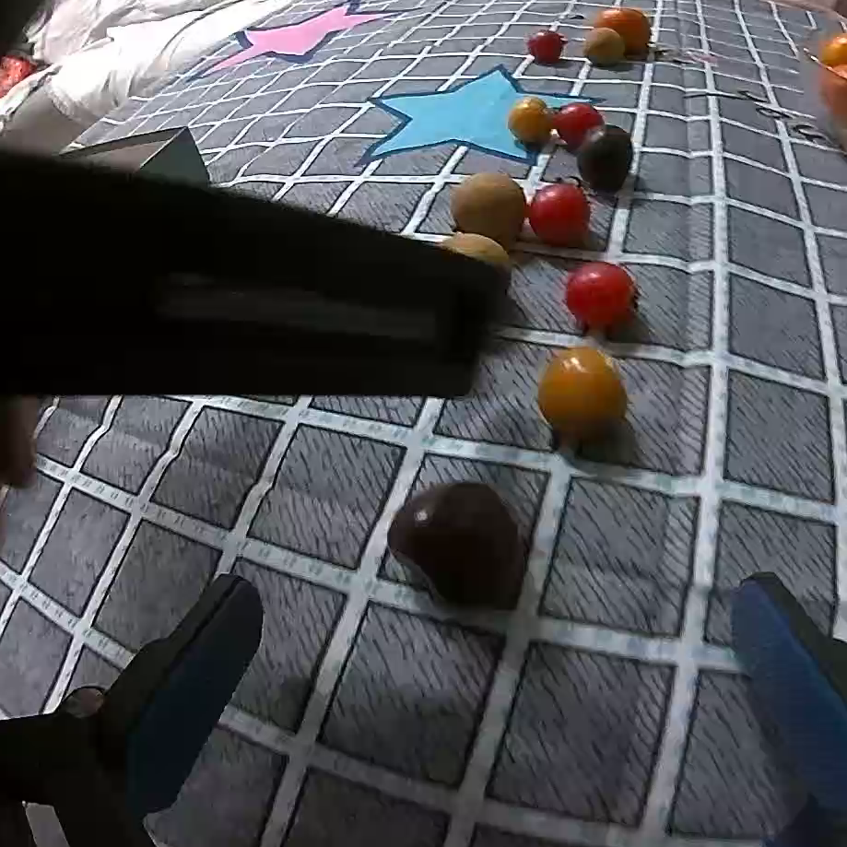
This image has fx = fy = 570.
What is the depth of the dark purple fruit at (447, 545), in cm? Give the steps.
Physical size: about 2.9 cm
Edges: (389, 545), (522, 545)
Apparent size = 522 - 389 = 133 px
Depth = focal length * physical size / apparent size = 570 * 2.9 / 133 = 12.4 cm
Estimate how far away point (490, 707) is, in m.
0.111
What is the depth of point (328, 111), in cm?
29.4
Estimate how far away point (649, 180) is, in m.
0.218
